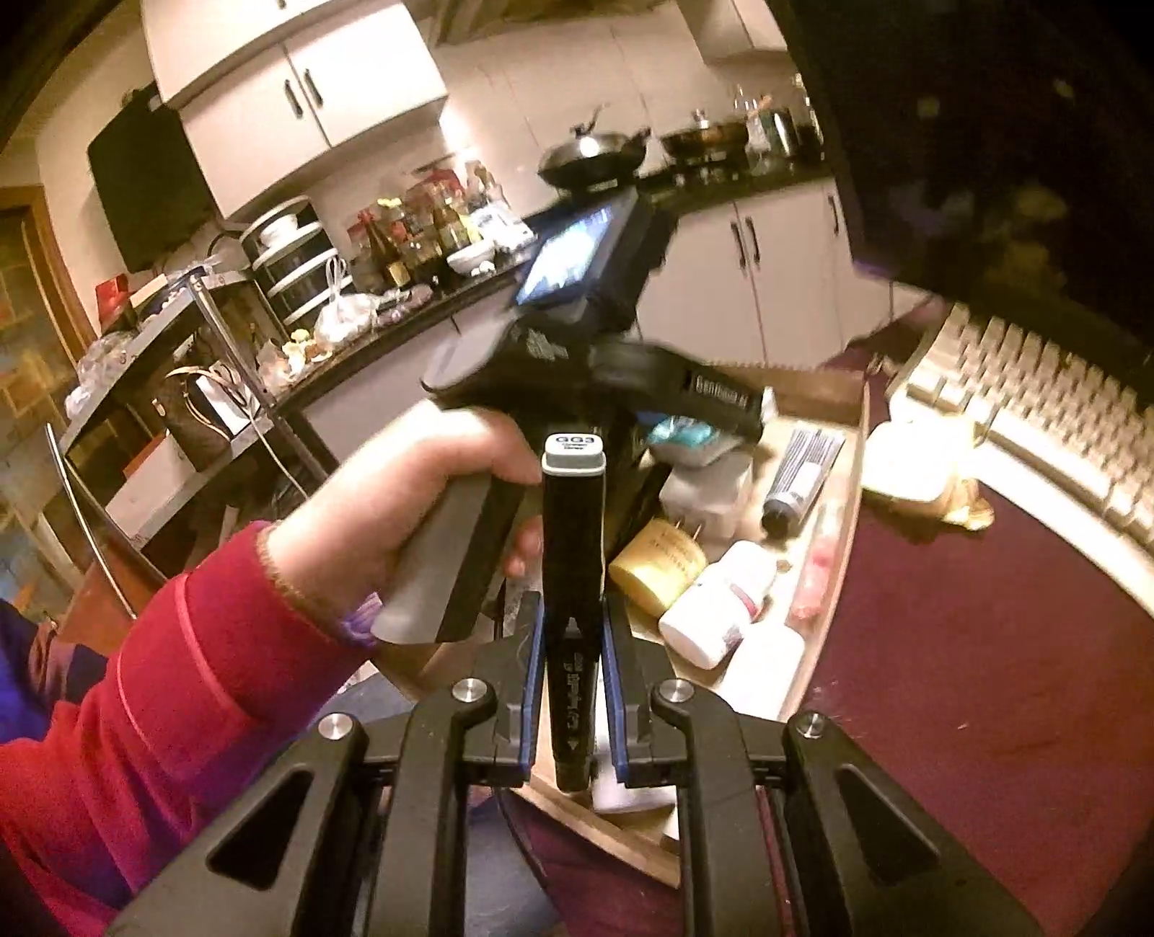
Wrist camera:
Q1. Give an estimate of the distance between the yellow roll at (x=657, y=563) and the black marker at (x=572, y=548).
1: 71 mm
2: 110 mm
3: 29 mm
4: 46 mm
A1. 2: 110 mm

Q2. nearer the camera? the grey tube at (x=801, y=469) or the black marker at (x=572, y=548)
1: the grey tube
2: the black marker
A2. 2: the black marker

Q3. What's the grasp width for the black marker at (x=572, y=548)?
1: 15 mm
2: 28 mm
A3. 1: 15 mm

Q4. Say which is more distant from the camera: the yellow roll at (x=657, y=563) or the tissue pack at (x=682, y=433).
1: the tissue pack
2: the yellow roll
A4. 1: the tissue pack

